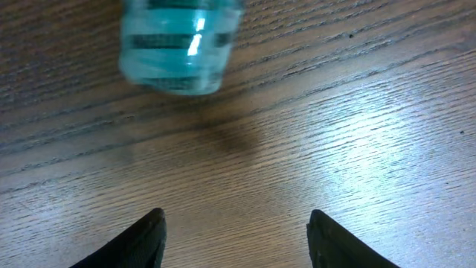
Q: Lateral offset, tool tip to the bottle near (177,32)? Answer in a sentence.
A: The off-center distance of the bottle near (177,32) from the gripper centerline is 0.7 in to the left.
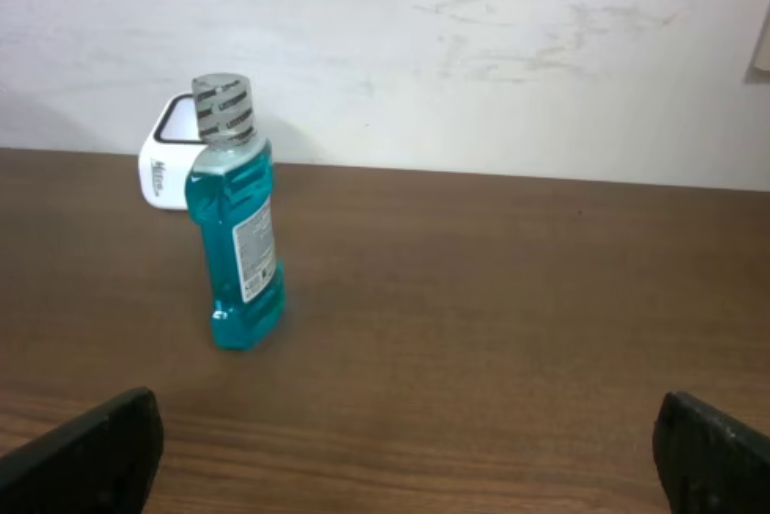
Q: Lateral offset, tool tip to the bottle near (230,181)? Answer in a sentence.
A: The off-center distance of the bottle near (230,181) from the gripper centerline is 3.9 in to the left.
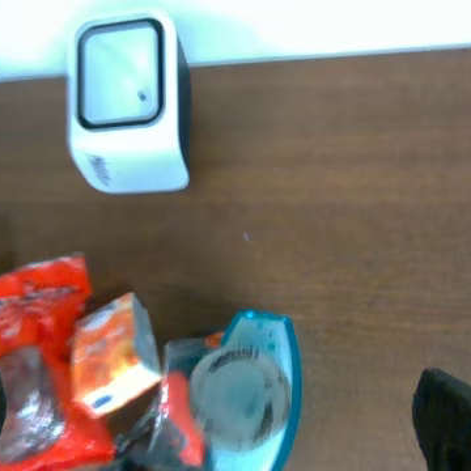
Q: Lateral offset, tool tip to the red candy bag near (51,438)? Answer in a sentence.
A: The off-center distance of the red candy bag near (51,438) from the gripper centerline is 3.9 in to the left.
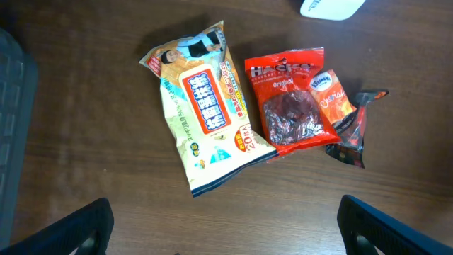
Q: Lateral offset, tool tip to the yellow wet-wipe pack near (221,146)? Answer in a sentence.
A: The off-center distance of the yellow wet-wipe pack near (221,146) from the gripper centerline is 0.3 in to the left.
